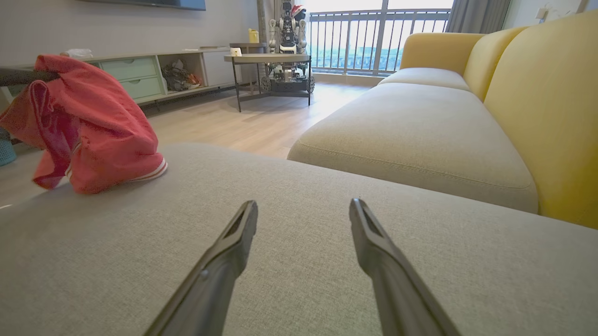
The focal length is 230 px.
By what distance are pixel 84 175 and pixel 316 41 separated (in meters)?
4.153

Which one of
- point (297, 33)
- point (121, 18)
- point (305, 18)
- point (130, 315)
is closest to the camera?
point (130, 315)

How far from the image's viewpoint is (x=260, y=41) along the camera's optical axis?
3128mm

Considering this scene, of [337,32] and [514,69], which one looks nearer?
[514,69]

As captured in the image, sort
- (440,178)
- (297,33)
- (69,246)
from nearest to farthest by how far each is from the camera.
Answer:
(69,246) → (440,178) → (297,33)

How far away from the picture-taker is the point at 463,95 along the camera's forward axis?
106.5 centimetres

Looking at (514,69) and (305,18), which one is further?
(305,18)

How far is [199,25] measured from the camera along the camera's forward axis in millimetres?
2493

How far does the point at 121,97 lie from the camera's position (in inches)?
12.46

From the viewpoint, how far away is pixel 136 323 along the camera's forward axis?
16.8 cm

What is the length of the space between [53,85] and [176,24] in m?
2.663

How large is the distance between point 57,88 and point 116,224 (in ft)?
0.657

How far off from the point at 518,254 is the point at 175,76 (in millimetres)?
2788

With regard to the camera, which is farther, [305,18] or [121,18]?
[305,18]

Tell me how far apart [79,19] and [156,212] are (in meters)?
2.370

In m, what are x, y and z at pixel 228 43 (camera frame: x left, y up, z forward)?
(0.901, 1.818, 2.879)

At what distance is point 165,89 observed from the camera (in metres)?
2.041

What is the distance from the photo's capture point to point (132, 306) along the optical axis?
0.179m

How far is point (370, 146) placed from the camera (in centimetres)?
54.2

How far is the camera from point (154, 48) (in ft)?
7.088

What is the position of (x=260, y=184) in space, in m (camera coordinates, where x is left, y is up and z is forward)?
(0.055, 0.004, 0.331)

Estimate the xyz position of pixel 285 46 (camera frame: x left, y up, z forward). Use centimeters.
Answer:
(16.8, 162.0, 264.5)

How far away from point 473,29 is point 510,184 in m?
3.202
